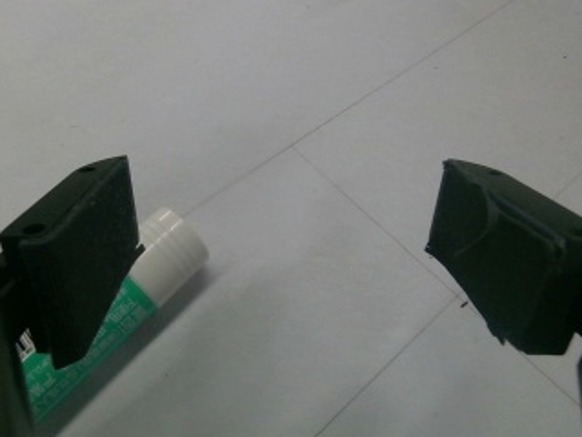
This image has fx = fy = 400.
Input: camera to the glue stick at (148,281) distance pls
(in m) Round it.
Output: I'd say 0.13 metres.
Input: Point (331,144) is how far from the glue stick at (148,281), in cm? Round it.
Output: roughly 10 centimetres
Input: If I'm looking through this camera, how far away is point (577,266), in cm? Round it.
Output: I'd estimate 7 centimetres.
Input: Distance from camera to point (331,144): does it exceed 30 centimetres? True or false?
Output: False.
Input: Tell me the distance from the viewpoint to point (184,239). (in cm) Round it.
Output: Roughly 13 centimetres from the viewpoint.
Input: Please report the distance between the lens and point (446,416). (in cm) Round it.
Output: Looks like 13 centimetres.
